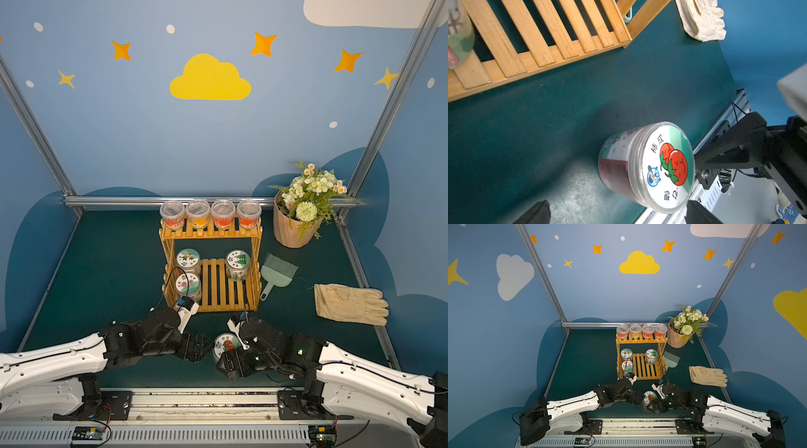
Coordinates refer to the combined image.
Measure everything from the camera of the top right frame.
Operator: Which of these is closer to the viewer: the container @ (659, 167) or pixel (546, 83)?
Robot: the container @ (659, 167)
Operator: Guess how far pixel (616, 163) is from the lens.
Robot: 5.7 inches
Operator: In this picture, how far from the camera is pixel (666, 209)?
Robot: 4.9 inches
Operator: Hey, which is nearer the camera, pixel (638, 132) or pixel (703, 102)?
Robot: pixel (638, 132)
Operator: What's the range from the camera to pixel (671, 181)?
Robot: 5.2 inches
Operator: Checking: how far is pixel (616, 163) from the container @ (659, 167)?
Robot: 1.7 inches
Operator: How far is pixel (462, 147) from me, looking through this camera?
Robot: 4.5 inches
